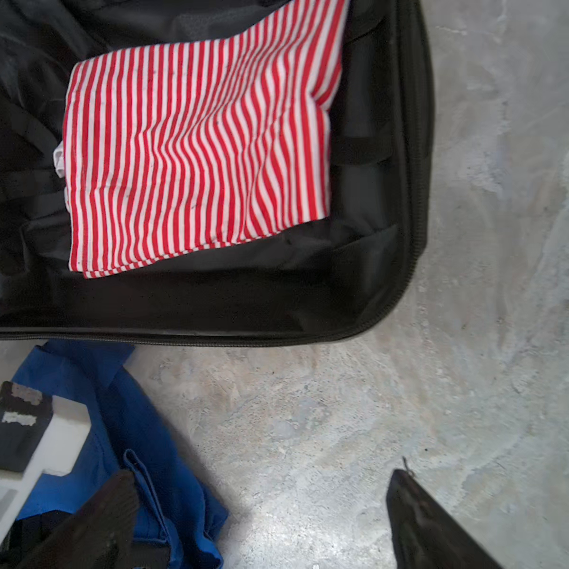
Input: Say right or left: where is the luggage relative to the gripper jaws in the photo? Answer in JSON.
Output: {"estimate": "right"}
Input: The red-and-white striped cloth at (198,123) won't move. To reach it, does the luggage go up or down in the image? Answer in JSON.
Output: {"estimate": "up"}
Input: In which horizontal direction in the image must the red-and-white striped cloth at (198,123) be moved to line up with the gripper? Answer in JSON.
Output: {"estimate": "right"}
